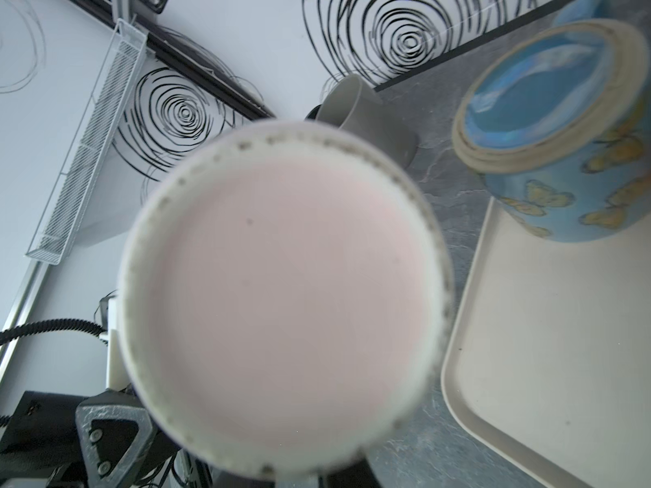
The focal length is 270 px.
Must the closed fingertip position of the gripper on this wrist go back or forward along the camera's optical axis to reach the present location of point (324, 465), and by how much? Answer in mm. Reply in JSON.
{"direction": "back", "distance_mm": 34}

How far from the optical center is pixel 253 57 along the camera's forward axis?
57.9 centimetres

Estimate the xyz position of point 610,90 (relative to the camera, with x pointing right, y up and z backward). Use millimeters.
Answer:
(127, 65, -138)

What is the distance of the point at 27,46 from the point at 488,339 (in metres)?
0.858

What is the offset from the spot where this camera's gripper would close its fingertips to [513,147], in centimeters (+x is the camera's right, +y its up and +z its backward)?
(11.3, 9.9, -6.6)

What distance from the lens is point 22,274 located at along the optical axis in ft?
1.564

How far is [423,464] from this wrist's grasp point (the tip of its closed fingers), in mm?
224

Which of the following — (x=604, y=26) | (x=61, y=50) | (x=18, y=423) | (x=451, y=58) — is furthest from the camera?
(x=61, y=50)

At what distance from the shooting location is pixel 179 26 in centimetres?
56.8

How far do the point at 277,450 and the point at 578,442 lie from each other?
0.736ft

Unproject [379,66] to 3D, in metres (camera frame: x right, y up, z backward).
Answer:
(0.090, 0.290, -0.486)

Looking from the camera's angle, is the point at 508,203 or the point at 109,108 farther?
the point at 109,108

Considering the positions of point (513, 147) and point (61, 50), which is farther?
point (61, 50)

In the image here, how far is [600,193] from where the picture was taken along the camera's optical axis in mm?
173

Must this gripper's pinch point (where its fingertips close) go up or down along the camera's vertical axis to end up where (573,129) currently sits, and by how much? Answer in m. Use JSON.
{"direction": "up", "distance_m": 0.101}

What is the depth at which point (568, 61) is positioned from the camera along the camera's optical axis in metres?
0.154

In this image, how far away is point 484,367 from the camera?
23.9 centimetres

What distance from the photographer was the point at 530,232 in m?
0.238

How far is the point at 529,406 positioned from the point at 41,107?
2.758 feet

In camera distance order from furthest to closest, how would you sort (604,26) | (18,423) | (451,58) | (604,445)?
(451,58), (18,423), (604,445), (604,26)

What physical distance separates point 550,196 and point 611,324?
9.4 centimetres

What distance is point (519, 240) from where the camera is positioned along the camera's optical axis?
250 millimetres

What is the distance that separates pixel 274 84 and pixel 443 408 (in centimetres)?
66.1

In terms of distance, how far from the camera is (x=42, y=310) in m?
0.502

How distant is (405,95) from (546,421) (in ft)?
1.277

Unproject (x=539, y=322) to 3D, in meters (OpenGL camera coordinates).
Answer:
(0.158, -0.055, -0.223)

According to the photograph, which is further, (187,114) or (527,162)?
(187,114)
